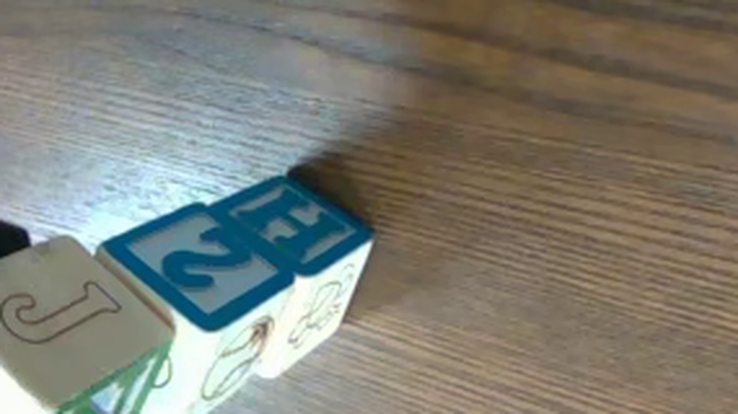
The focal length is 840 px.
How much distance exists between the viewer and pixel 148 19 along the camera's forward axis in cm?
22.1

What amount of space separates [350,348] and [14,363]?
98 mm

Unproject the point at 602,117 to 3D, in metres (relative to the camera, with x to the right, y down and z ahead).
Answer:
(0.047, -0.018, 0.167)

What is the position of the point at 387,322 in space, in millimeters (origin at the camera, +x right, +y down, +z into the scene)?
(5, 28, 211)

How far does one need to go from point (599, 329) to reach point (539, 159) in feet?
0.130

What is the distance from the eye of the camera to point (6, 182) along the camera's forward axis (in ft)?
0.892

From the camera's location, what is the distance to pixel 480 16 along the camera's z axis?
0.174 metres

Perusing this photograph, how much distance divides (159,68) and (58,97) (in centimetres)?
4.2

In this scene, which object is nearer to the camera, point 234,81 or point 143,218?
point 234,81

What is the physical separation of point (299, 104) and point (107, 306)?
0.240 ft

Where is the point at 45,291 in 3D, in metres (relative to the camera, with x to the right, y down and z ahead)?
(-0.056, 0.015, 0.150)

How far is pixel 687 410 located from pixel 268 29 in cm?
12.8

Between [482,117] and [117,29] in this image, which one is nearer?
[482,117]

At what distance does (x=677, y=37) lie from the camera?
15.5cm

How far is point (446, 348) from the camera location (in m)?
0.204

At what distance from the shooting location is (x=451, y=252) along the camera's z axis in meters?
0.195

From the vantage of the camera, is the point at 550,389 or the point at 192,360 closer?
the point at 192,360

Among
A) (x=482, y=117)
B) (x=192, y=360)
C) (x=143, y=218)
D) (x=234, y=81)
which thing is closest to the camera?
(x=192, y=360)

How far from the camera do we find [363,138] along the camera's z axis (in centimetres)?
19.8

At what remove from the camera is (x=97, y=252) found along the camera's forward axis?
162 mm

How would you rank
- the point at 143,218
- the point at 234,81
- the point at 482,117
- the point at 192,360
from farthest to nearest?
the point at 143,218, the point at 234,81, the point at 482,117, the point at 192,360

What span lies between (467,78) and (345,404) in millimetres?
97

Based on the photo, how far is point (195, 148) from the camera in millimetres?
226
